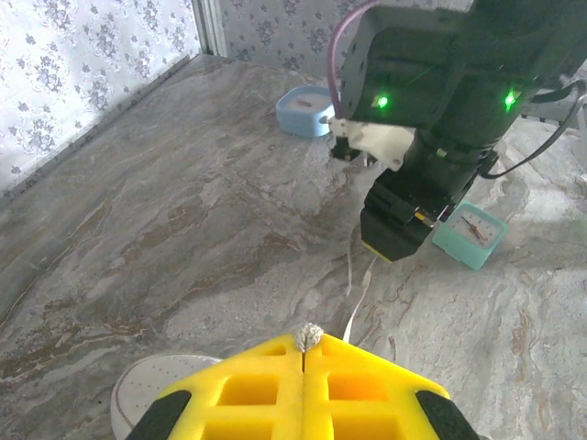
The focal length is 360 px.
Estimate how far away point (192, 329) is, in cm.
35.8
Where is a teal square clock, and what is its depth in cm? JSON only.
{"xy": [471, 233], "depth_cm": 40.3}
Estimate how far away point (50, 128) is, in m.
0.53
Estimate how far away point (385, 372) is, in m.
0.07
